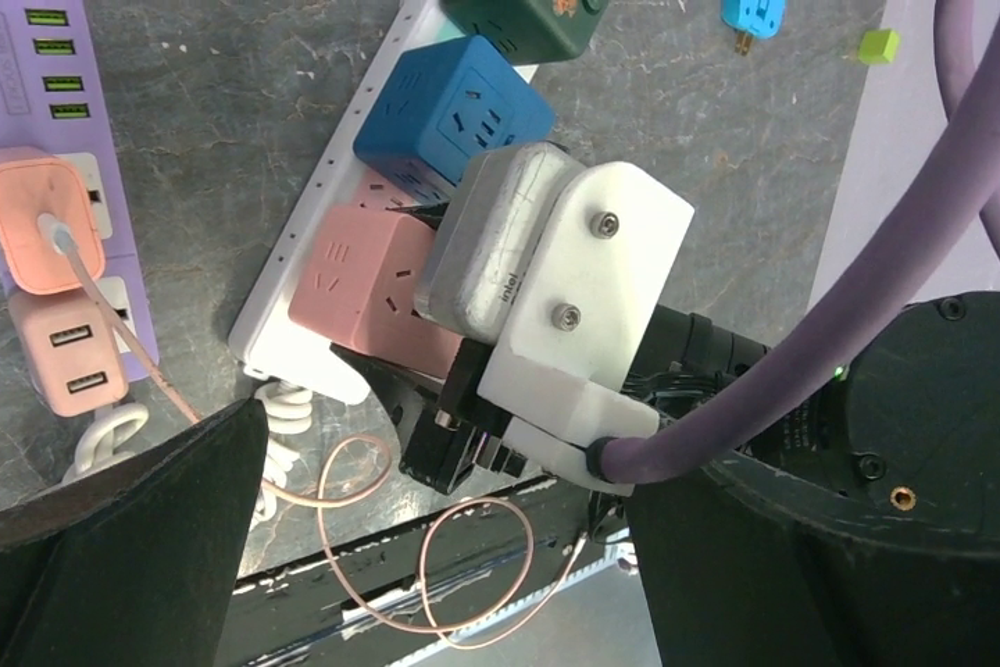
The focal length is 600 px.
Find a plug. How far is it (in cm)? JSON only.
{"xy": [64, 332], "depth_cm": 20.1}
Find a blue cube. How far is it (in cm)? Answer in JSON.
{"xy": [457, 107], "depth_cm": 25.2}
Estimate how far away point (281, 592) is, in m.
0.38
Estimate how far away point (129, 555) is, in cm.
8.4
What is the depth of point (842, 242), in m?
0.71
